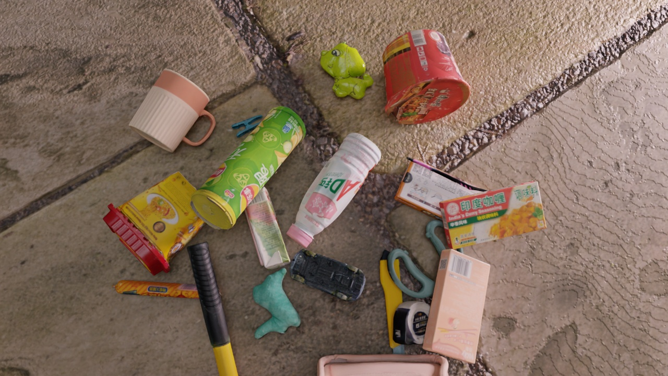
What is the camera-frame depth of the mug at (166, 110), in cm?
77.3
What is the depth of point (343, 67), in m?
0.82
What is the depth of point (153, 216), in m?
0.66
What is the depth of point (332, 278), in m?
0.73
